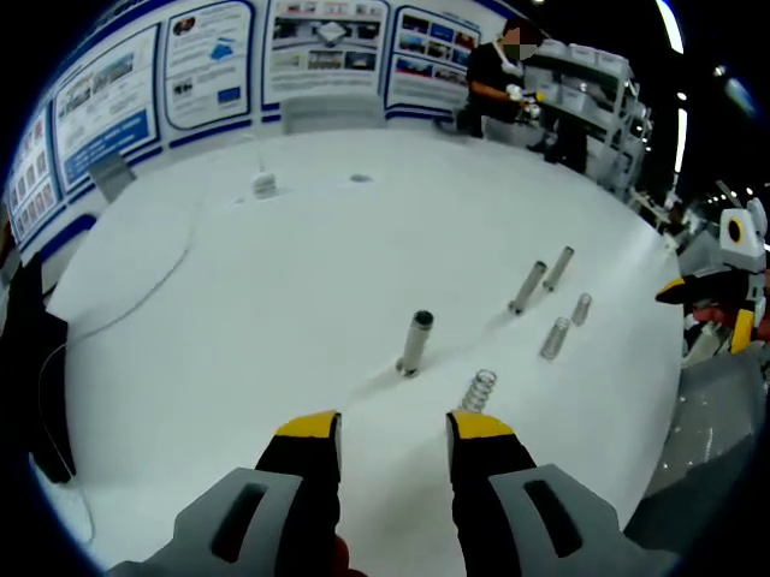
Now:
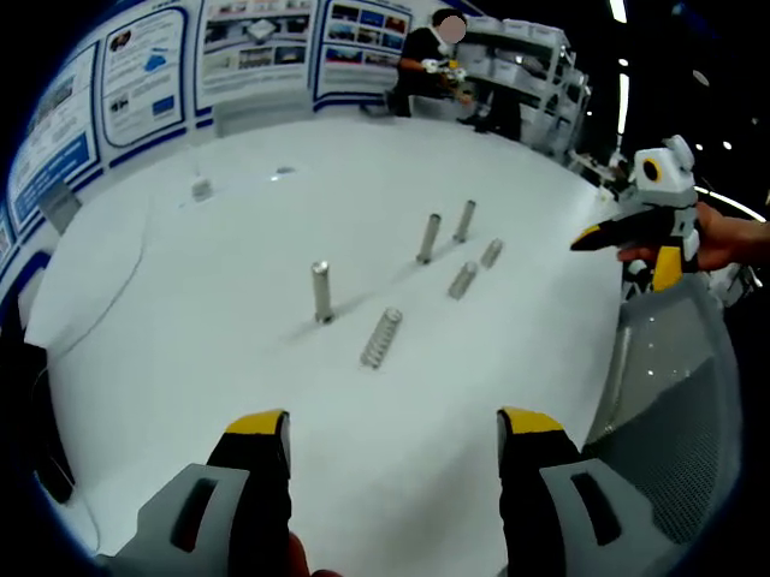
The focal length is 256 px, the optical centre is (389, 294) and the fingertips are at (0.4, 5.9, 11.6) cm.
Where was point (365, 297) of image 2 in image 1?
[453, 349]
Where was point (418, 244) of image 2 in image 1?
[509, 291]
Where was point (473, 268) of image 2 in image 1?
[565, 325]
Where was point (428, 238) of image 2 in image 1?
[527, 288]
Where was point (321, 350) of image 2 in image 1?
[402, 410]
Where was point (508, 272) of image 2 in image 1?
[595, 330]
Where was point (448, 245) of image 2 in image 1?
[538, 294]
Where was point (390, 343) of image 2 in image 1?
[480, 410]
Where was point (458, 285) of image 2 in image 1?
[551, 344]
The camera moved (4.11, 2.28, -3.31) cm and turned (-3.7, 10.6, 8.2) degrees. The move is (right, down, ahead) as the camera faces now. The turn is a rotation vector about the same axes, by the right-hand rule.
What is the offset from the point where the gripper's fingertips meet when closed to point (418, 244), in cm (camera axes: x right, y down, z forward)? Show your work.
In image 1: (509, 291)
Lens distortion: too large to triangulate
Estimated depth: about 30.1 cm
Right of the camera = (x - centre x) * depth / focal length = (418 - 389) * 30.1 / 256 = 3.4 cm
Down from the camera = (y - centre y) * depth / focal length = (244 - 294) * 30.1 / 256 = -5.9 cm
From the fingertips = (right, down, depth) - fingertips = (3.4, -5.9, 30.1) - (0.4, 5.9, 11.6) = (3.0, -11.8, 18.5) cm
Is that point where the fingertips would close? no
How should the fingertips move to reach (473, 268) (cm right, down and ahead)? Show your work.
In image 1: (565, 325)
Lens distortion: too large to triangulate
Estimated depth: about 26.7 cm
Right of the camera: about 9.1 cm
Down from the camera: about -2.8 cm
From the fingertips = (right, down, depth) - fingertips = (9.1, -2.8, 26.7) - (0.4, 5.9, 11.6) = (8.7, -8.7, 15.1) cm
Is that point where the fingertips would close? no
